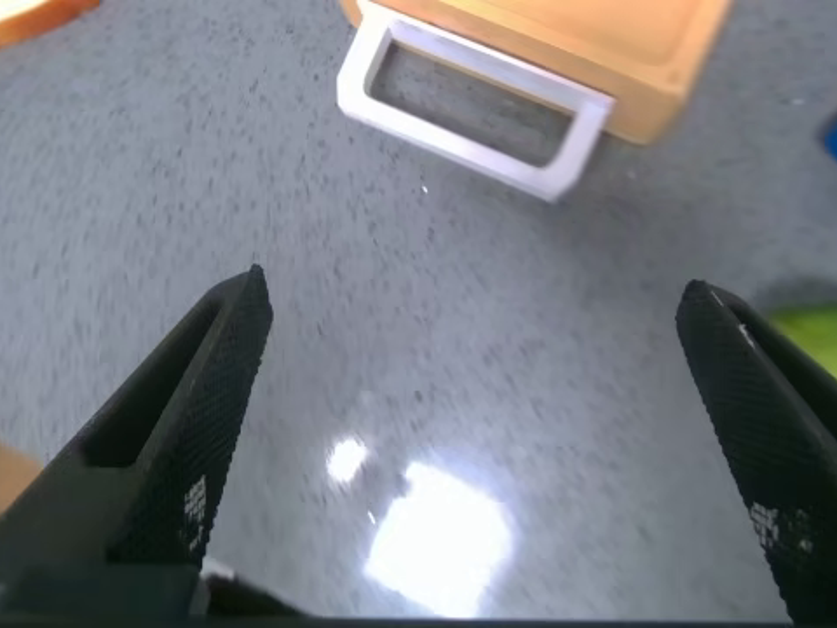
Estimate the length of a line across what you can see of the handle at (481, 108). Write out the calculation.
Physical size ≈ 14.6 cm
Opposite edges: (348, 54), (590, 153)
Size in pixels = √((590 − 348)² + (153 − 54)²) = 261 px
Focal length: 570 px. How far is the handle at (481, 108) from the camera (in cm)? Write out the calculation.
Distance = focal length × physical size / size in pixels = 570 × 14.6 / 261 = 31.9 cm
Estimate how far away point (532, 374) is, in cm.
34.5
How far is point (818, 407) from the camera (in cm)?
8.8
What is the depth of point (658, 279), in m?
0.337
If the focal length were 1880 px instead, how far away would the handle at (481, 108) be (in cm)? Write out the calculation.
Distance = focal length × physical size / size in pixels = 1880 × 14.6 / 261 = 105.2 cm
